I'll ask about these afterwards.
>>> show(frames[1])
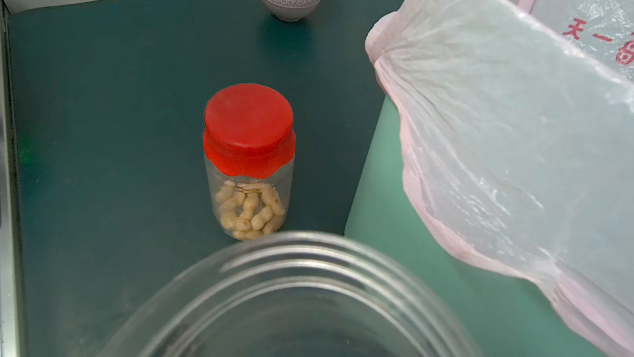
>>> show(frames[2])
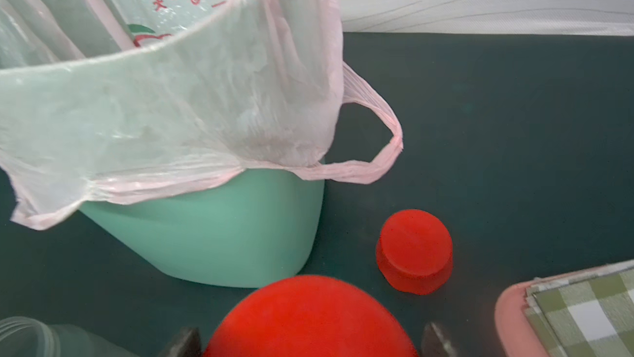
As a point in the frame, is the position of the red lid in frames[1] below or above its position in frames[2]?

Above

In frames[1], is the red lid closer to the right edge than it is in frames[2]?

No

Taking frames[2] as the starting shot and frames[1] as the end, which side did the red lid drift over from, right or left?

Right

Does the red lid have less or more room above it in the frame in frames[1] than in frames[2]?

Less

